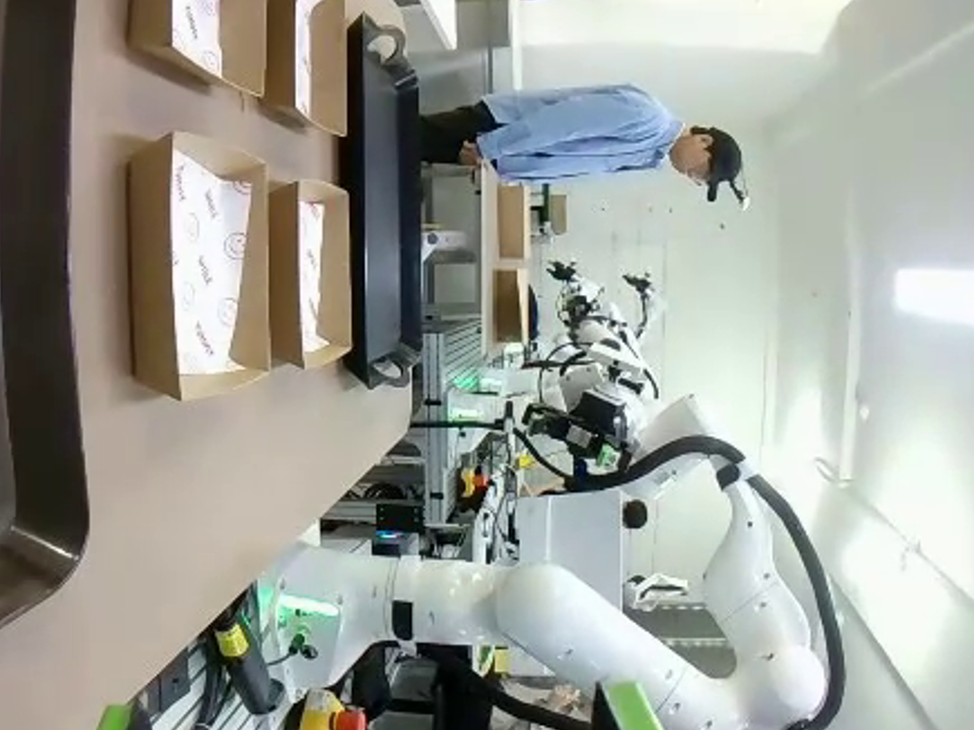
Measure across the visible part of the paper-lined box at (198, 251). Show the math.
Actual size ≈ 15.6 cm
Endpoints: (196, 137), (201, 397)
Size in pixels = sqrt((201 - 196)^2 + (397 - 137)^2) = 260 px
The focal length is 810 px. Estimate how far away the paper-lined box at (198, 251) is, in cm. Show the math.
Distance = focal length * actual size / size in pixels = 810 * 15.6 / 260 = 48.6 cm
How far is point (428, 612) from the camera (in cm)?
101.8
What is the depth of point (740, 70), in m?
4.04
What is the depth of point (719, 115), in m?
4.46
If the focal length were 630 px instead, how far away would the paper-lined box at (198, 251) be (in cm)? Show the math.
Distance = focal length * actual size / size in pixels = 630 * 15.6 / 260 = 37.8 cm
